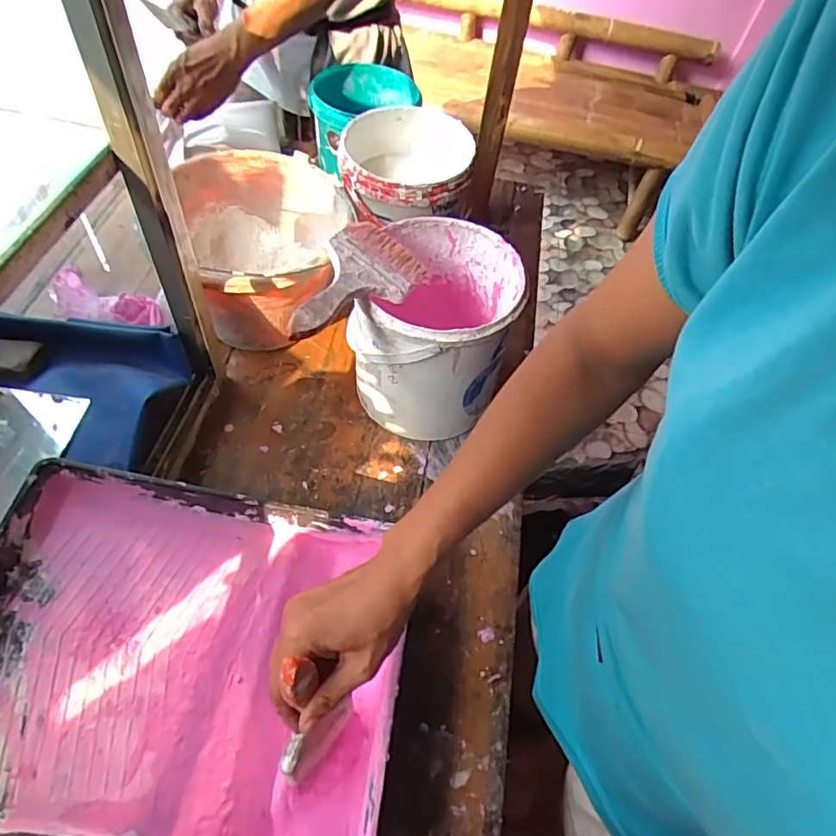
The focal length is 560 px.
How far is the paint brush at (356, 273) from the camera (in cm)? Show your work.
Edge pixels: (288, 321), (426, 275)
Real size parallel to the image plane ≈ 13.8 cm
Size in pixels = √((426 - 288)² + (321 - 275)²) = 145 px
Distance = focal length × real size / size in pixels = 560 × 13.8 / 145 = 53.3 cm
